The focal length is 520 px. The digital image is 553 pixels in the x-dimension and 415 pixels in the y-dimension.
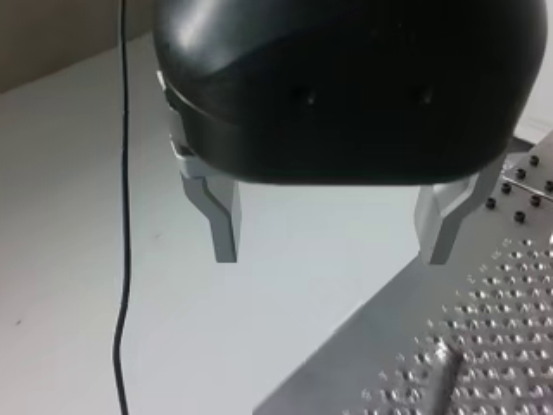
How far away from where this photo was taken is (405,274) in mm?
442

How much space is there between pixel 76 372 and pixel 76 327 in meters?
0.126

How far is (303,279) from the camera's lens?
1284 millimetres

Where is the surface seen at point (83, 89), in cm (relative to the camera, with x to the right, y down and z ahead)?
(-76.1, -46.7, 212.5)

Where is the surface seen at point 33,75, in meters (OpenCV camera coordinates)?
(-0.962, -0.523, 2.140)

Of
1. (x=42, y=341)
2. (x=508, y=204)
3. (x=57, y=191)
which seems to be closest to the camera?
(x=508, y=204)

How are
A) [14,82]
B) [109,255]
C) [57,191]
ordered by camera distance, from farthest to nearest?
1. [14,82]
2. [57,191]
3. [109,255]

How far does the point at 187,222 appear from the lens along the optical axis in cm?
148.3

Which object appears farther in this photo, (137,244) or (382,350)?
(137,244)

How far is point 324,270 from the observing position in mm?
1297

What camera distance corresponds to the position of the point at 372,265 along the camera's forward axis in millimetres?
1297

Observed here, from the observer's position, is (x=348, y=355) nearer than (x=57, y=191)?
Yes

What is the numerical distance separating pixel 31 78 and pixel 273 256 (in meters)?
1.397

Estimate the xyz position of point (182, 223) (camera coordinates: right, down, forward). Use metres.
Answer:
(-0.263, 0.046, 1.476)

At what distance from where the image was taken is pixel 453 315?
0.405m

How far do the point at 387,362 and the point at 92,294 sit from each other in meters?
1.095

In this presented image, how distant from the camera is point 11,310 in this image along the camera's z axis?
1303 mm

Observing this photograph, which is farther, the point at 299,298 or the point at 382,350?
the point at 299,298

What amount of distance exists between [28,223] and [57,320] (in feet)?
1.304

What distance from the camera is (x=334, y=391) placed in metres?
0.364

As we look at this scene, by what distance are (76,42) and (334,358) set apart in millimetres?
2149

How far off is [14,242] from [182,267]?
0.502 metres

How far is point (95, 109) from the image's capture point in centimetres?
199.9
